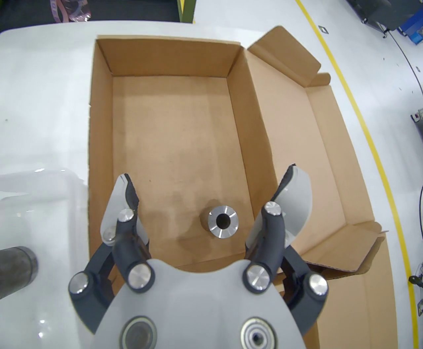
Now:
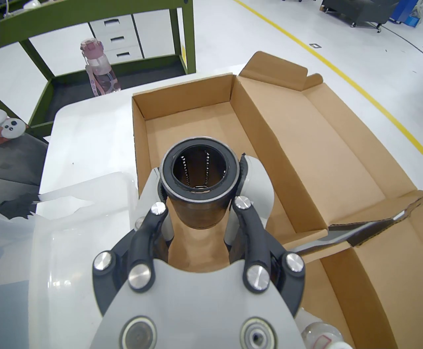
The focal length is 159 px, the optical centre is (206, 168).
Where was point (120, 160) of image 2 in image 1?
[71, 126]
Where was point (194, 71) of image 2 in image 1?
[191, 20]
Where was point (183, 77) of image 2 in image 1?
[176, 27]
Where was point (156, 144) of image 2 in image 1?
[124, 115]
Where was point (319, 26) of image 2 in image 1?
[333, 10]
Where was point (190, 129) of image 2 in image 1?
[171, 103]
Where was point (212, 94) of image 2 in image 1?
[207, 64]
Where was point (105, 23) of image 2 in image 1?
out of view
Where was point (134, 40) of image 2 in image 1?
out of view
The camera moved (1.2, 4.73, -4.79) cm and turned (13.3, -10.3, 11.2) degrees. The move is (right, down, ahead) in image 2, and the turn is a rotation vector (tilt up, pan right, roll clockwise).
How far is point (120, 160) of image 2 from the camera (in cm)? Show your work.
Match in image 1: (71, 126)
Lens distortion: too large to triangulate
Depth by eye ≈ 31.6 cm
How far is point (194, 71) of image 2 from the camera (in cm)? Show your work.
Match in image 1: (191, 20)
Lens distortion: too large to triangulate
Depth by eye ≈ 52.2 cm
